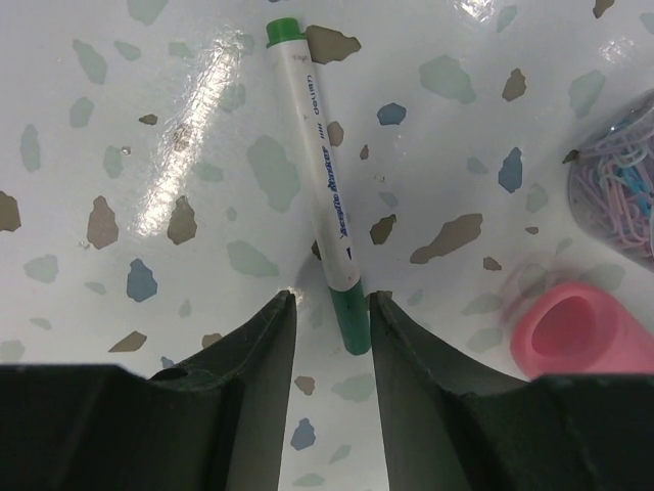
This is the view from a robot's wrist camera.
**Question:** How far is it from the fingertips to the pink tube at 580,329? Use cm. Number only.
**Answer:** 9

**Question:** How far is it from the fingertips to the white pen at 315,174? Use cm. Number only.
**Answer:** 5

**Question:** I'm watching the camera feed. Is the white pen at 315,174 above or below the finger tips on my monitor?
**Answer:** above

